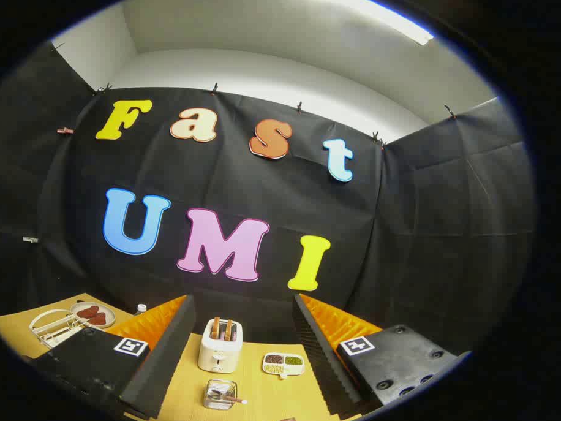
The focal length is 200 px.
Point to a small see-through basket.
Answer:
[221,393]

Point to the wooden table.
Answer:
[258, 386]

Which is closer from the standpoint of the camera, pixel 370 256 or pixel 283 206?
pixel 283 206

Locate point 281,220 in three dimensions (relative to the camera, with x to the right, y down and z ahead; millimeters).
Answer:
(5, 48, 869)

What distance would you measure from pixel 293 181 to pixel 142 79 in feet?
4.28

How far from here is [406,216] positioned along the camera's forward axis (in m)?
0.90

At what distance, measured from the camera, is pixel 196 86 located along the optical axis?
36.01 inches

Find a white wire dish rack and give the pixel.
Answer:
(56, 328)

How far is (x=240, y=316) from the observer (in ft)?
2.45

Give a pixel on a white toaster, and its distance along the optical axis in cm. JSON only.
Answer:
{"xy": [219, 346], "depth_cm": 41.0}

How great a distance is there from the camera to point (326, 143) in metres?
1.00

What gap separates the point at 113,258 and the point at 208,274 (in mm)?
441

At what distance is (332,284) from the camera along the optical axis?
91.3 cm

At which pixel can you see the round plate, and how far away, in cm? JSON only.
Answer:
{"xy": [93, 315], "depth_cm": 38.7}

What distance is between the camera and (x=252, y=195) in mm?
846

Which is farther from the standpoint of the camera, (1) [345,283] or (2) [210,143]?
(1) [345,283]

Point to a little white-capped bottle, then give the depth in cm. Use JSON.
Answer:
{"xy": [141, 307], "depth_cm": 41.9}

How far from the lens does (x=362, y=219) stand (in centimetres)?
101.5

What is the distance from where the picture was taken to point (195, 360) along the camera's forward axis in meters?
0.43

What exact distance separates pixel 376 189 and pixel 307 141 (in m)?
0.51

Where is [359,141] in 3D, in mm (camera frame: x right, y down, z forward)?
(499, -479, 1096)

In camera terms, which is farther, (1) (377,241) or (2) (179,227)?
(1) (377,241)
